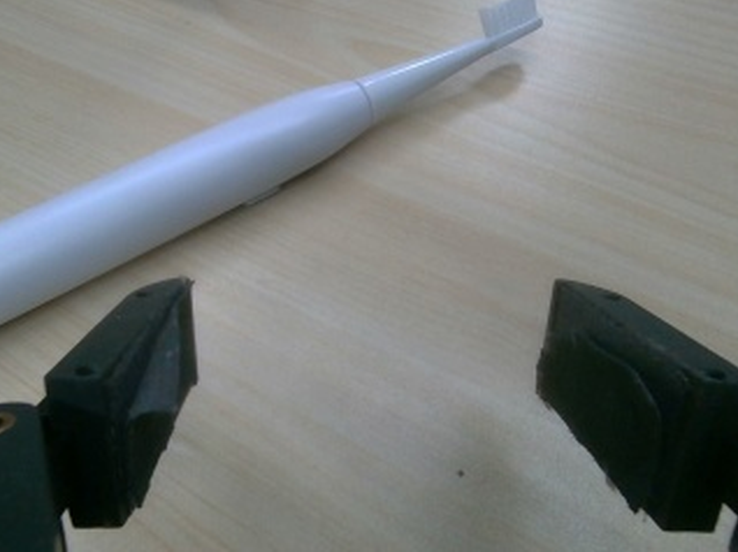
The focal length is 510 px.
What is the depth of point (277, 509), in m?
0.12
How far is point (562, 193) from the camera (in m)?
0.17
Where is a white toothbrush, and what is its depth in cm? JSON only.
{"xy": [156, 198], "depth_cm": 14.8}
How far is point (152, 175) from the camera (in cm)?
14.8
